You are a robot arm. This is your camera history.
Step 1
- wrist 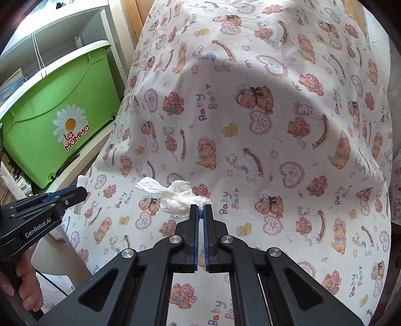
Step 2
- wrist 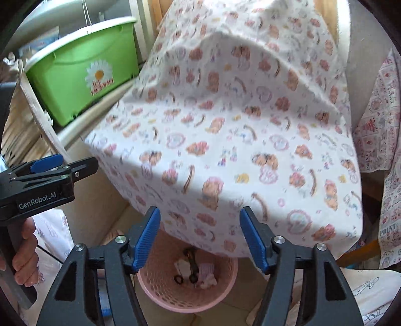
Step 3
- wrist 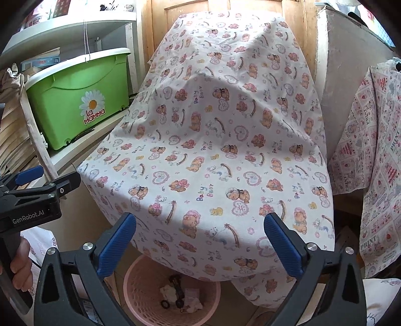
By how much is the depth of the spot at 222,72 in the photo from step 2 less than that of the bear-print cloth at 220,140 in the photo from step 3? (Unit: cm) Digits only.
7.5
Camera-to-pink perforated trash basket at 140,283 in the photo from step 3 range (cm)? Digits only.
32.6
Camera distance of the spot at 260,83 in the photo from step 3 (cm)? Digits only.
29.5
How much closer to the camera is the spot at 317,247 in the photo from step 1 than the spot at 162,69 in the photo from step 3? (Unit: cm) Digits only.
28.8
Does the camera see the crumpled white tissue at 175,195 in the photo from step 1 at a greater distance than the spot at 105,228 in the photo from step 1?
No
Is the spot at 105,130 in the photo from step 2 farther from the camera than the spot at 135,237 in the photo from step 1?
Yes
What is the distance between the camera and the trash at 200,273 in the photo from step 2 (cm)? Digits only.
42.9
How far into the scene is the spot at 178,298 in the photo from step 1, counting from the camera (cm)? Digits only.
11.7
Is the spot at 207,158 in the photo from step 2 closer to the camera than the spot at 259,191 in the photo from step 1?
No
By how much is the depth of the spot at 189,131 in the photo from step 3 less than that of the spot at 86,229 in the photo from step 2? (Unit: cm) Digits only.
8.8
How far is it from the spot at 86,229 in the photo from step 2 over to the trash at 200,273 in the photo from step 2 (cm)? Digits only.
46.3
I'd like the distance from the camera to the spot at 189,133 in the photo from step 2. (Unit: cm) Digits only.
25.2
